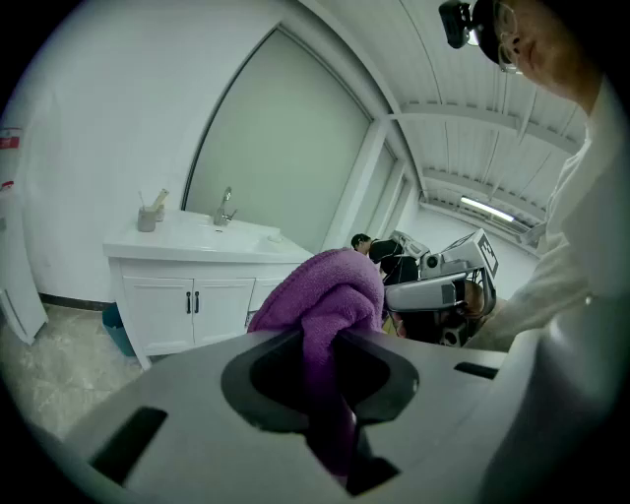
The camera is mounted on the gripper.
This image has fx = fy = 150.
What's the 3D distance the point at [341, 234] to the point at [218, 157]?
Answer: About 1503 millimeters, straight-line.
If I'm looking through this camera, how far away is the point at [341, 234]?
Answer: Roughly 1850 millimeters from the viewpoint.
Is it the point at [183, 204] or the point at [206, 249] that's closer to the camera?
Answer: That would be the point at [206, 249].
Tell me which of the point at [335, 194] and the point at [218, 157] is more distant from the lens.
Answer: I think the point at [335, 194].
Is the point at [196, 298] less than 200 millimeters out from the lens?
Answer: no
